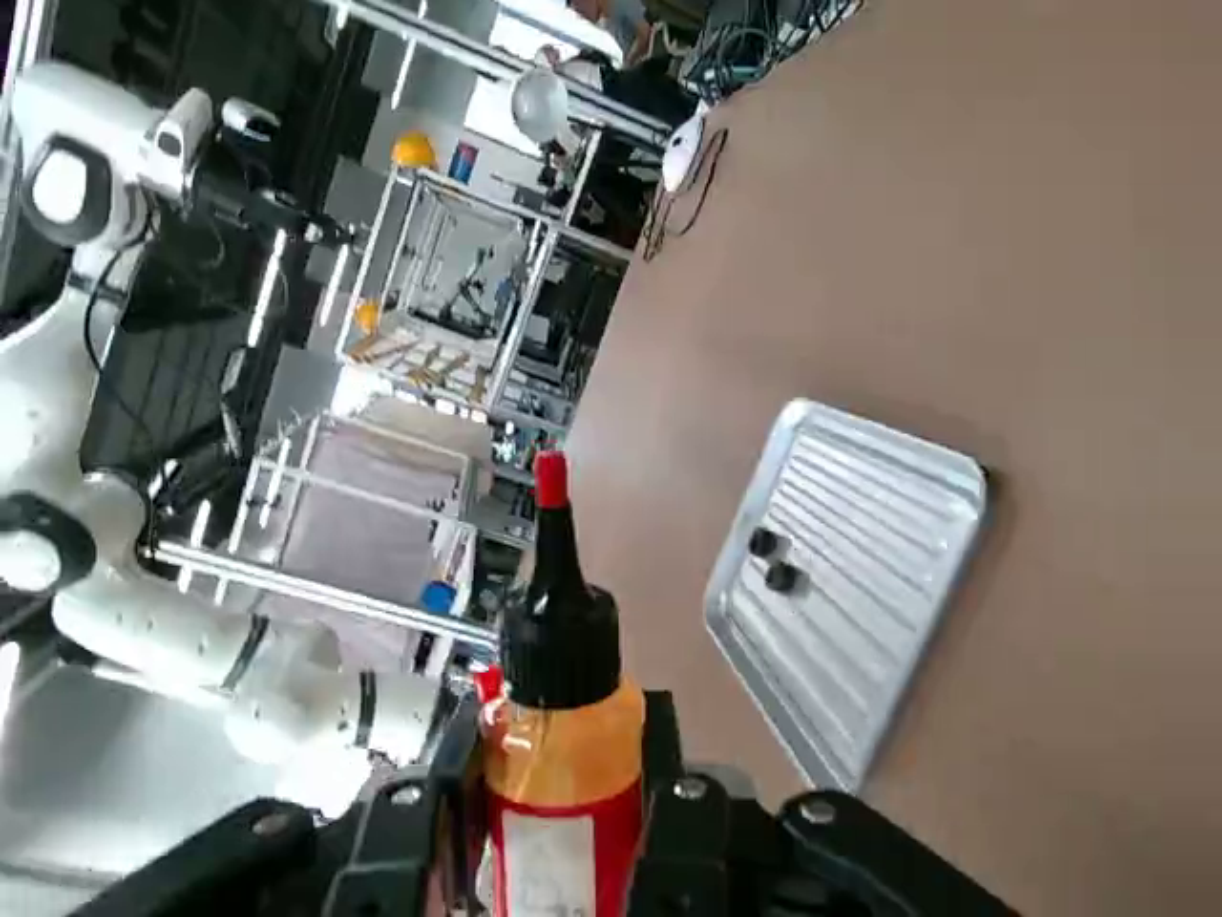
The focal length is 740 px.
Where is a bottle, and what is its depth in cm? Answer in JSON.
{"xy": [562, 734], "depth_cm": 12.3}
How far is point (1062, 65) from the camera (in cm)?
41.8
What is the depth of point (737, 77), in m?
1.106
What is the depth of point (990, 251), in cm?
42.8
